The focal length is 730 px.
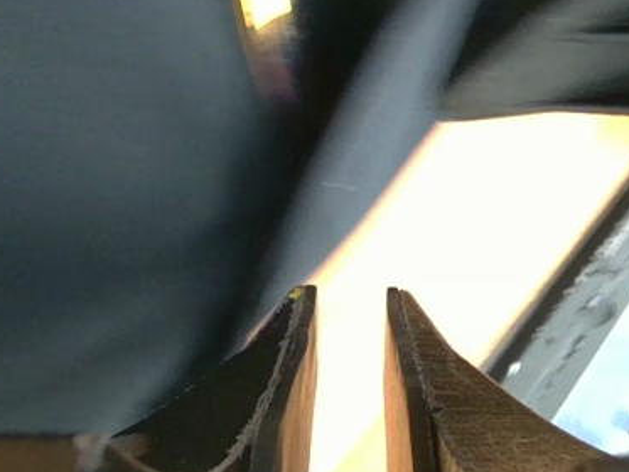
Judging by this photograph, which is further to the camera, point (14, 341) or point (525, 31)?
point (525, 31)

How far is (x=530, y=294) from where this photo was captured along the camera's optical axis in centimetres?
33.7

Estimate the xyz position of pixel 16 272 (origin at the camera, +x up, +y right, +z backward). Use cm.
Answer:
(-0.6, -4.7, -11.7)

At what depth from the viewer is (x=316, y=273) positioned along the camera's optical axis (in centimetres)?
17.7

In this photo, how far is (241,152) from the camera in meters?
0.145

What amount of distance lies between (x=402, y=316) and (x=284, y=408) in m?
0.035

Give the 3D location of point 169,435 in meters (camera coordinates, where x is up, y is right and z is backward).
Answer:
(-0.021, -0.015, -0.077)

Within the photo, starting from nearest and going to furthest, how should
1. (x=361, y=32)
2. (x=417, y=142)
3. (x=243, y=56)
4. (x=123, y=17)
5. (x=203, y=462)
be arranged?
1. (x=203, y=462)
2. (x=123, y=17)
3. (x=243, y=56)
4. (x=361, y=32)
5. (x=417, y=142)

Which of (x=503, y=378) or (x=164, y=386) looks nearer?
(x=164, y=386)

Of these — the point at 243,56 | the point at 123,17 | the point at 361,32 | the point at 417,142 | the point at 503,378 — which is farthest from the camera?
the point at 503,378

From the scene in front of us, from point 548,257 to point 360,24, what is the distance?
0.704 ft

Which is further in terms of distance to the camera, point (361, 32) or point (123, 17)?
point (361, 32)

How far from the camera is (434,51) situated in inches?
6.66

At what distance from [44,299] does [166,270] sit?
0.025 m

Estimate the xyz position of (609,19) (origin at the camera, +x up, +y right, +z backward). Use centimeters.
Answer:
(4.8, 6.6, -15.7)

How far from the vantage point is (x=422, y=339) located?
112 mm

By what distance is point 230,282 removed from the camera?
0.160 m

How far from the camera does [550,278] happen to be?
35.3cm

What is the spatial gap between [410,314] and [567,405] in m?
0.401

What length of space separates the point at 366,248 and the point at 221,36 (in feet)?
0.285

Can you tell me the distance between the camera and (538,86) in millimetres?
174

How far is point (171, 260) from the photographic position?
0.143 m

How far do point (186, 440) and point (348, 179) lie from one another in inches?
3.76
